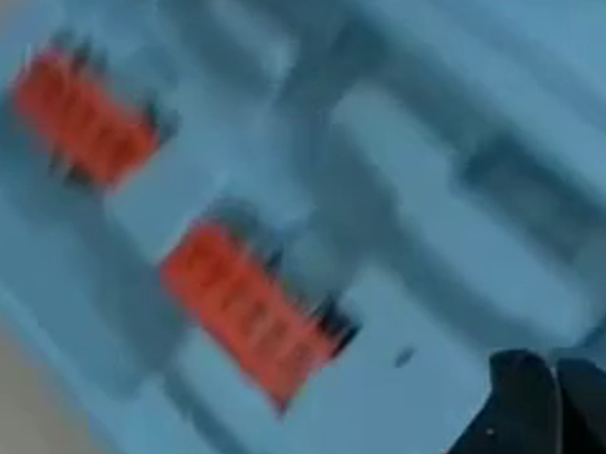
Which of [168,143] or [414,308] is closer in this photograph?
[414,308]

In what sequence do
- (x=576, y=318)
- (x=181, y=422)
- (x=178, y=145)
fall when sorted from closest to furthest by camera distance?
(x=576, y=318) < (x=181, y=422) < (x=178, y=145)

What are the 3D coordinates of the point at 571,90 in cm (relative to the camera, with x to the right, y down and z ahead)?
(6.4, -3.3, 19.0)

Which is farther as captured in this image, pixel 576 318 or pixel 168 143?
pixel 168 143

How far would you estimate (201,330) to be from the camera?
20.2cm

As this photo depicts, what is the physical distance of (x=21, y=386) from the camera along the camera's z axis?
235mm

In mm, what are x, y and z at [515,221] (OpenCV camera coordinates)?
(50, -1, 188)

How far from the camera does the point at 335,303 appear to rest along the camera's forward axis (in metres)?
0.192

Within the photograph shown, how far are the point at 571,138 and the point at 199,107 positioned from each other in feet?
0.334

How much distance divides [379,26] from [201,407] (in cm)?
10.4

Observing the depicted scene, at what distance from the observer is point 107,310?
0.696ft

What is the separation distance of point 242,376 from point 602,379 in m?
0.114

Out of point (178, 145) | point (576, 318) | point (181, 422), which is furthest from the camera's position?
point (178, 145)

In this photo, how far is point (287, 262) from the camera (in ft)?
0.660

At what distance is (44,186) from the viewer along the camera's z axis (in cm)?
23.2

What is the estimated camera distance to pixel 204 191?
215mm

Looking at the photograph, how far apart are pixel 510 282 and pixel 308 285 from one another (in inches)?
1.90

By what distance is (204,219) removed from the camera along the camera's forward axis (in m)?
0.212

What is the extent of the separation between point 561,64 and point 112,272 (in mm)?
121

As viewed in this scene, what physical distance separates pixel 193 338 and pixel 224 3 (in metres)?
0.096

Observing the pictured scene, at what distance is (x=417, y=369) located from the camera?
178 millimetres

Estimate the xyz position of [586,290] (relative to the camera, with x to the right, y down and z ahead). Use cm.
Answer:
(6.2, 1.4, 17.3)

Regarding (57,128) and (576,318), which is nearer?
(576,318)
